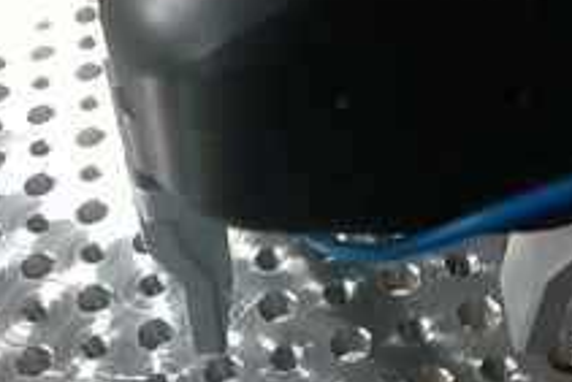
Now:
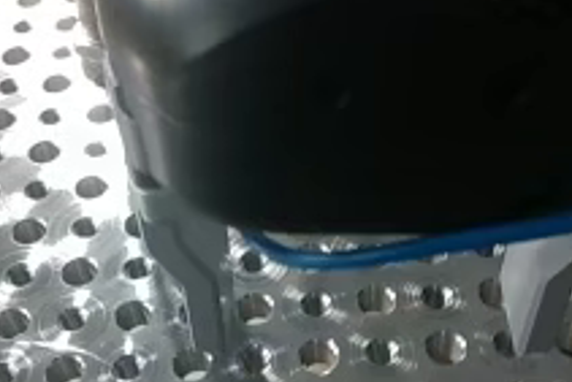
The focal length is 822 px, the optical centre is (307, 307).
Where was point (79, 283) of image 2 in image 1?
[96, 309]
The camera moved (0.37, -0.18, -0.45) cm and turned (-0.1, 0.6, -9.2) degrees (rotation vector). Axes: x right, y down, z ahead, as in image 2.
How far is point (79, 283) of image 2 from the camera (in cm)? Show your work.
Match in image 1: (96, 309)
Lens distortion: small
Without the rotation = (96, 309) rotated by (0.1, -0.6, 9.2) degrees = (89, 273)
Disparity in x = 89 - 79 = 10 px
Pixels from centre = 89 - 307 = -218 px
Depth = (focal length · move right - pixels from centre · move ahead) / disparity = (822 · 0.37 - (-218) · (-0.45)) / 10 = (304.14 - 98.1) / 10 = 206.04 / 10 = 20.6 cm
